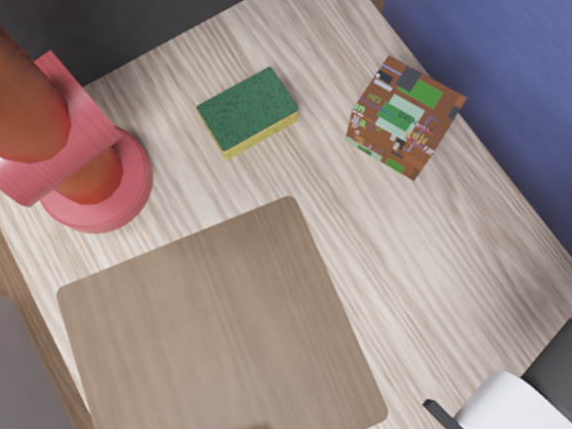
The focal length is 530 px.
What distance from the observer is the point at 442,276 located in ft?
2.131

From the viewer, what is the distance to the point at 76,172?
537 millimetres

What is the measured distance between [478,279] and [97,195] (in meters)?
0.471

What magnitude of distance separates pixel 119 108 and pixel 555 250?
1.952 feet

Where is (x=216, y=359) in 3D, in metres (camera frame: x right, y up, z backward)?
(-0.083, -0.172, -0.630)

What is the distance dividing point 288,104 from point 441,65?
437 millimetres

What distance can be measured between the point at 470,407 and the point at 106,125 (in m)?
0.396

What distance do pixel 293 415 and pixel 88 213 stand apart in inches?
13.52

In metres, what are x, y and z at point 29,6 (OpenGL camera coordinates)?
(-0.275, 0.223, -0.561)

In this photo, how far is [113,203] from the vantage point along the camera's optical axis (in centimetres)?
64.5

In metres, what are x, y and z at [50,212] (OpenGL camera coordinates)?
(-0.287, 0.003, -0.643)

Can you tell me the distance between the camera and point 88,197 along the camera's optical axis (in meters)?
0.616

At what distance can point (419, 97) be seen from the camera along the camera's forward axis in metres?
0.609

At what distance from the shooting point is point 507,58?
31.42 inches

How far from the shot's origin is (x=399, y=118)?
60.3cm

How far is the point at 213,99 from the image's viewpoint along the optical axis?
67.5 cm

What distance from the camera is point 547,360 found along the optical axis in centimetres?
32.6
